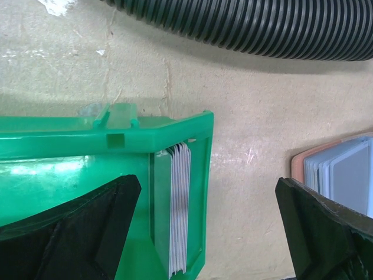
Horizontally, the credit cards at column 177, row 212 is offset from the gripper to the left.
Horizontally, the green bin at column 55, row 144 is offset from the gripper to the left.
